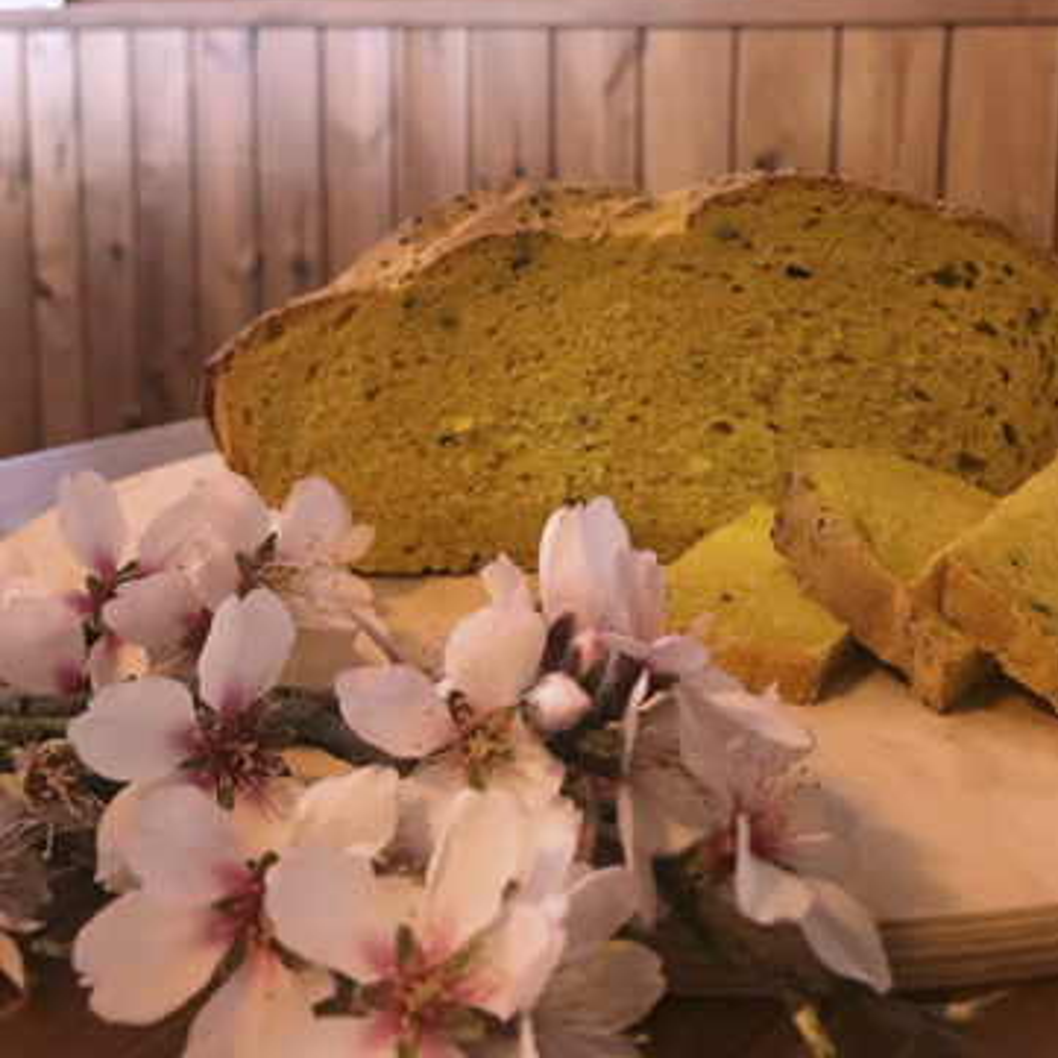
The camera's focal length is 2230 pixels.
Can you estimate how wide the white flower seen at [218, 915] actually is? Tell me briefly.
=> The white flower seen at [218, 915] has a width of 0.043 m.
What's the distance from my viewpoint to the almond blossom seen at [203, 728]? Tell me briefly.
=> From the viewpoint of this photo, the almond blossom seen at [203, 728] is 0.299 m away.
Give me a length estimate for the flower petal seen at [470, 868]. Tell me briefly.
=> The longest visible dimension of the flower petal seen at [470, 868] is 0.020 m.
